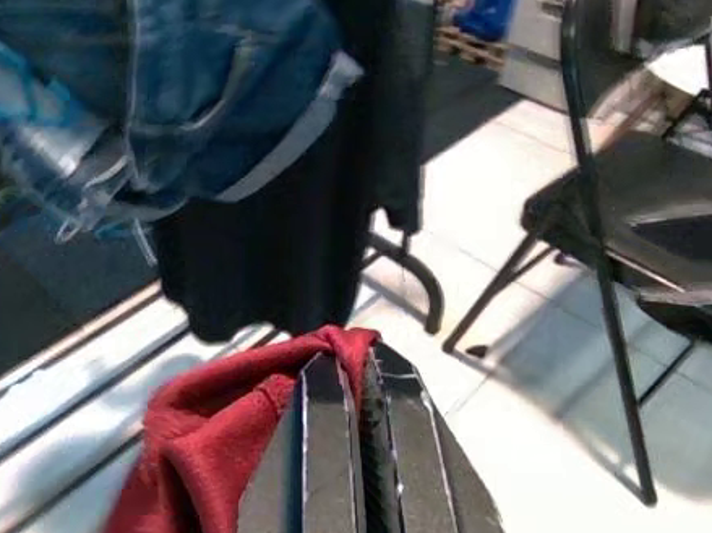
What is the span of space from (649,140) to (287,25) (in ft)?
2.776

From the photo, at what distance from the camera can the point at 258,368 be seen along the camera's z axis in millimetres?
118

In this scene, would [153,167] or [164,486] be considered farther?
[153,167]

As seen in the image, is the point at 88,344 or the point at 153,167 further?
the point at 88,344

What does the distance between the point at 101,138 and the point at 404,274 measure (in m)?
0.865

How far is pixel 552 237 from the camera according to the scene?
1015 millimetres

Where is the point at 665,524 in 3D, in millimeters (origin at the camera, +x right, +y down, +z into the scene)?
(484, 405, 1059)

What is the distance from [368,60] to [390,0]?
59mm

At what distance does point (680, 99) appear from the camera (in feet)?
4.365

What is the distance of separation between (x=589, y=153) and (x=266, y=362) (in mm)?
879

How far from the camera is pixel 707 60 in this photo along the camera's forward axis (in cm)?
113.1

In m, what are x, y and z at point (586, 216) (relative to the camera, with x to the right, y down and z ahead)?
(0.322, -0.070, 0.951)

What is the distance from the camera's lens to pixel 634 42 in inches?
37.05

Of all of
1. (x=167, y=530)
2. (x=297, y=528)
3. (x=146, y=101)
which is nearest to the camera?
(x=297, y=528)

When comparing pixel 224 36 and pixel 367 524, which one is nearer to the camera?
pixel 367 524

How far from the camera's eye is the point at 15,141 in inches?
23.93

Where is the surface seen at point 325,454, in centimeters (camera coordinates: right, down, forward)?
(-0.4, 2.3, 8.0)

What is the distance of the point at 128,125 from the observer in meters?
0.582

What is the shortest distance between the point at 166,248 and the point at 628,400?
73.1 cm

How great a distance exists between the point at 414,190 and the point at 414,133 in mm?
67

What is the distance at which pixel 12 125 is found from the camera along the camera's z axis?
1.990 ft

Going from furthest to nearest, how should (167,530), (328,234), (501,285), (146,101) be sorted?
1. (501,285)
2. (328,234)
3. (146,101)
4. (167,530)

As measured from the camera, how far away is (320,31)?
61.5cm
